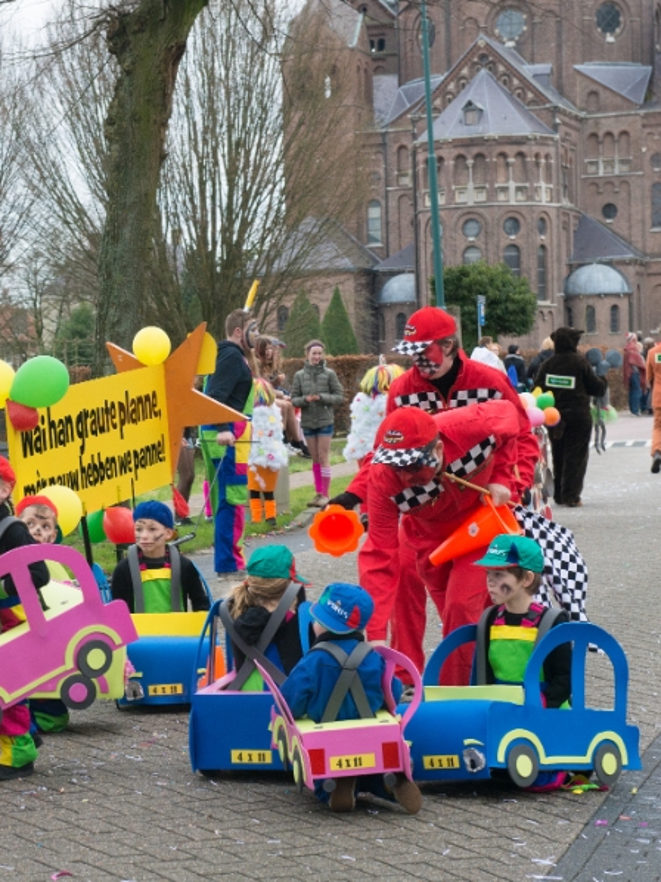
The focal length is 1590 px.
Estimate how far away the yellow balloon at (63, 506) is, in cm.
760.9
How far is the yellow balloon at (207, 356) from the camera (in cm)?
975.8
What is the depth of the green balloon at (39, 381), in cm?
720.5
